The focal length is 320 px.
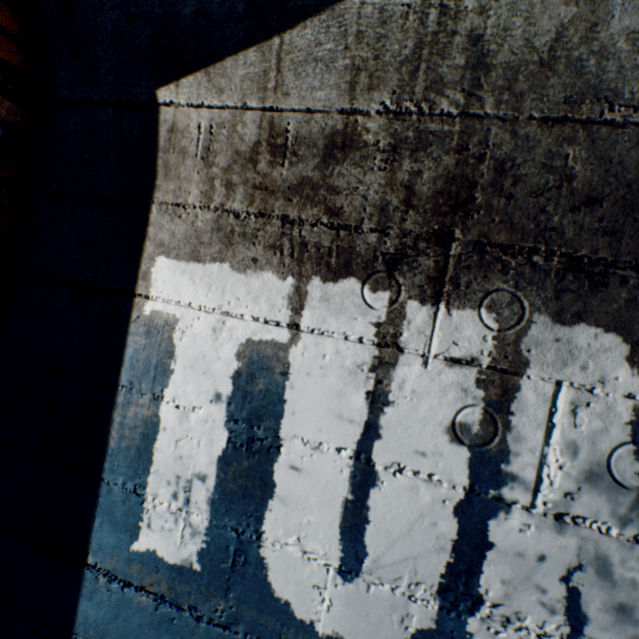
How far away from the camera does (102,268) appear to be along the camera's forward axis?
1171mm

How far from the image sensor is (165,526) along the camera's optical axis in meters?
1.08

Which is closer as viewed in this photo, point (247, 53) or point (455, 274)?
point (455, 274)

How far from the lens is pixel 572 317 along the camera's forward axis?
2.73 feet

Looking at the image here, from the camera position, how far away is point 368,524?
93 cm

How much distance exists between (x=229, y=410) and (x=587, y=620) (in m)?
1.10

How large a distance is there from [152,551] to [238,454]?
474 millimetres

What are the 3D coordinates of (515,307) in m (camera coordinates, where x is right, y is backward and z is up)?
(0.53, -0.86, 0.03)

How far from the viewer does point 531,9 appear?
2.66 ft

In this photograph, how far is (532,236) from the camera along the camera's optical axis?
0.86 metres

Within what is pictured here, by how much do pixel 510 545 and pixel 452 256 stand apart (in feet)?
2.60

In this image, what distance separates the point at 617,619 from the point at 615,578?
0.32 ft

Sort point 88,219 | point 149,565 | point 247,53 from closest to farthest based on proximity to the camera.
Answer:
1. point 247,53
2. point 149,565
3. point 88,219

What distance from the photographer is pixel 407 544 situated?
91 cm

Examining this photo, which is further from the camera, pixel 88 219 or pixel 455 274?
pixel 88 219

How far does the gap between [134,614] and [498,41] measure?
6.84 feet

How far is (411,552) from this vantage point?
2.96ft

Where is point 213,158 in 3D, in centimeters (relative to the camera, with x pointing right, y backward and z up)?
(-36, -108, 54)

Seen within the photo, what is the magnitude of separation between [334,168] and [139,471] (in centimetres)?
121

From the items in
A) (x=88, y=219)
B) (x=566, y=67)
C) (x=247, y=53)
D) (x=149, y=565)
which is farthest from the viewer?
(x=88, y=219)

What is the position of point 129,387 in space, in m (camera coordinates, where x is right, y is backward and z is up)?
(-0.67, -1.13, -0.24)

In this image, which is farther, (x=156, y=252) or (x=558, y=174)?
(x=156, y=252)

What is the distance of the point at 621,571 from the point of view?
0.79 metres
